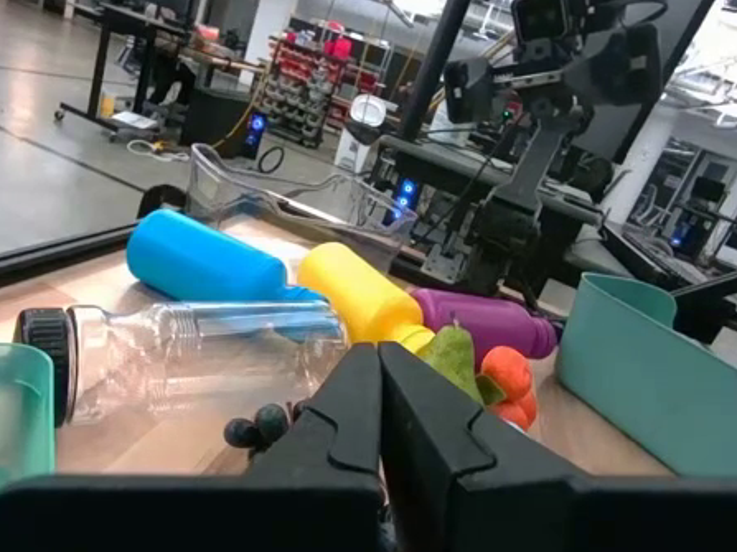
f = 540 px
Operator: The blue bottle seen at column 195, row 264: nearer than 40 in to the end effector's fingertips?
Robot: yes
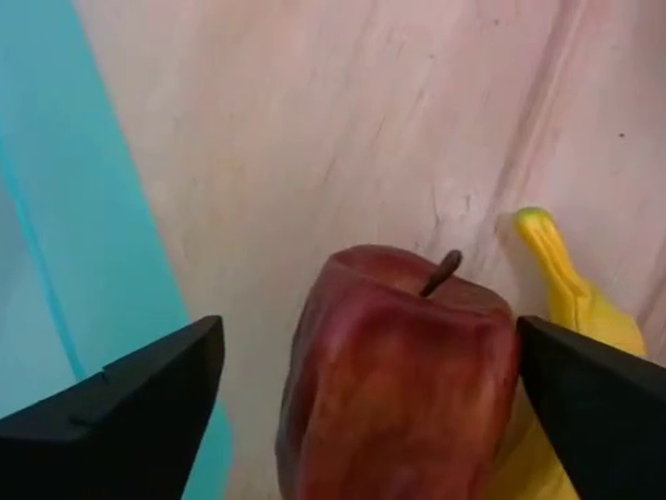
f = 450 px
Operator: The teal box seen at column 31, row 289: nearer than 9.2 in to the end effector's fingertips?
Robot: yes
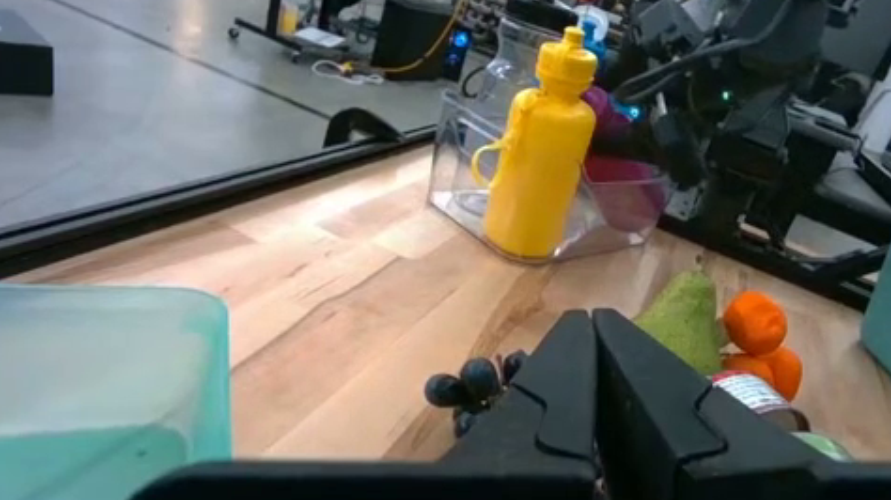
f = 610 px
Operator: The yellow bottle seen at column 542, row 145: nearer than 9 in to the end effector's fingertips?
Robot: no
